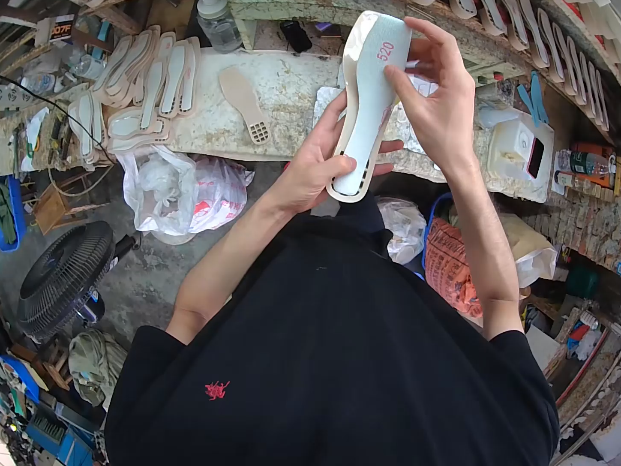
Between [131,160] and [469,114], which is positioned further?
[131,160]

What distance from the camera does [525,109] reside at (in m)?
0.677

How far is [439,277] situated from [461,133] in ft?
4.045

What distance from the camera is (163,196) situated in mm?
741

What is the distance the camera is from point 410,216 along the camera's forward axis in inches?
54.38

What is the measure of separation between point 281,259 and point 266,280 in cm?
4.5

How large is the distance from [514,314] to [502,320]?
0.025m

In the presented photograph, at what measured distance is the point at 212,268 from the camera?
0.348 m

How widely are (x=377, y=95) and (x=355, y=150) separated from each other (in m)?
0.070

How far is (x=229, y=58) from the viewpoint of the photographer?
58.3 centimetres

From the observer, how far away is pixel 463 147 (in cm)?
21.7

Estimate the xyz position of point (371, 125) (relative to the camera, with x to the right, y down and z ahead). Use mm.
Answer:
(69, -123, 279)

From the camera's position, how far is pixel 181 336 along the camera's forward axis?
0.296m

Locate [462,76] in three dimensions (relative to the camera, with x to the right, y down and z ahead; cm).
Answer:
(13.4, -14.1, 17.6)

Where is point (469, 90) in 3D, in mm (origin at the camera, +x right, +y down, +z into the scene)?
(145, -132, 185)

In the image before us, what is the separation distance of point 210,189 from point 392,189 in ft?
3.240

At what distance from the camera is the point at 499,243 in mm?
272

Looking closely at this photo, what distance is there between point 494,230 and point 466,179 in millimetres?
86

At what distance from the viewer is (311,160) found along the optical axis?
0.288 meters
